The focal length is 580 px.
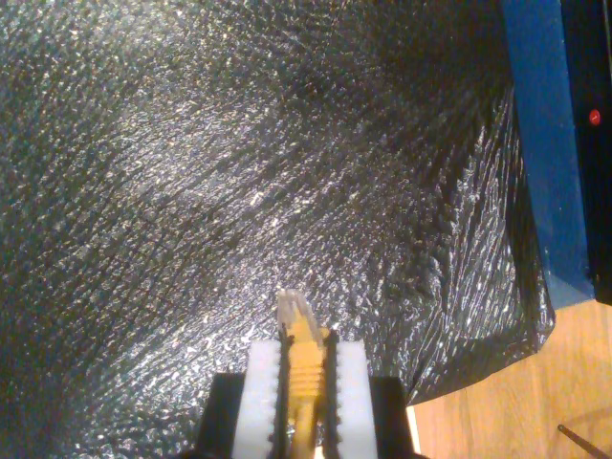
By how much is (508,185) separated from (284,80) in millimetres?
171

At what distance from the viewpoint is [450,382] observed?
15.97 inches

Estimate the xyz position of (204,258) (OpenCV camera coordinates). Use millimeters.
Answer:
(-65, 19, 349)

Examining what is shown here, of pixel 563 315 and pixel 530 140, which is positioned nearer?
pixel 530 140

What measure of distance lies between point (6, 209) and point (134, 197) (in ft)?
0.218

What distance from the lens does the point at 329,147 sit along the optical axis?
0.367 meters

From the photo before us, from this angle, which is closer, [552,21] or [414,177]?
[414,177]

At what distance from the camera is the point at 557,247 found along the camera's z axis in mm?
473

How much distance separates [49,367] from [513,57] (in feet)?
1.258

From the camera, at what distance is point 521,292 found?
0.413 metres

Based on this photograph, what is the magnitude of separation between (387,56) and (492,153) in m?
0.099

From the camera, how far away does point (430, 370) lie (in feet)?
1.303

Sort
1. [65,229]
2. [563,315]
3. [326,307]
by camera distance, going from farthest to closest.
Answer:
[563,315]
[326,307]
[65,229]

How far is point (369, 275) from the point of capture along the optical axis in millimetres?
379

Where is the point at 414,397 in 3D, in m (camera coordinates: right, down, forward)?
(0.069, 0.115, 0.397)

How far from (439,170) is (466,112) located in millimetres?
43

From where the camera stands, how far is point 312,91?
0.360 metres

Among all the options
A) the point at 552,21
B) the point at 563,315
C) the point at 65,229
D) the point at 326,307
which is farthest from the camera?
the point at 563,315

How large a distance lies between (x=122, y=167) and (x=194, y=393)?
141 mm

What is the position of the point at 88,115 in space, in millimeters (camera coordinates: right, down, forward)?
(-124, -62, 325)

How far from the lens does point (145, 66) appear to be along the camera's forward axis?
33.1 cm

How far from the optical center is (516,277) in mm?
410

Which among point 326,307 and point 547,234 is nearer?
point 326,307
